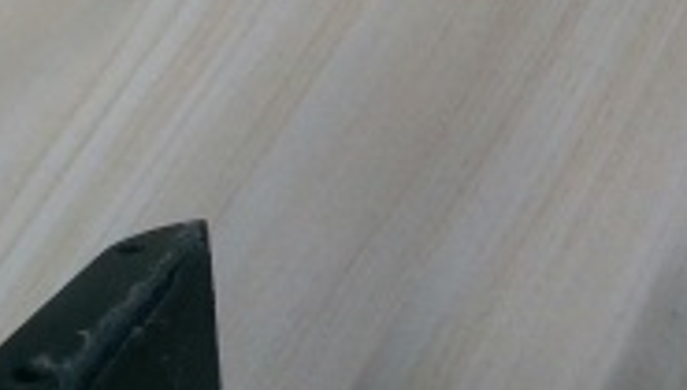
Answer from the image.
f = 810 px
Could you estimate how much farther the point at (284,57) is from the camera than the point at (228,306) (centimeters)? Just the number. Answer: 2.1
Give the depth of the point at (473,16) relative to the camera. I need it in centimeters. Just the number. Answer: 16.0
Let me check the distance from the point at (406,1) to the point at (473,16). I need it in centimeters. Just the number. Answer: 1.4
distance the point at (480,65) and the point at (566,117)
I need it in centimeters. Just the number. Answer: 2.0
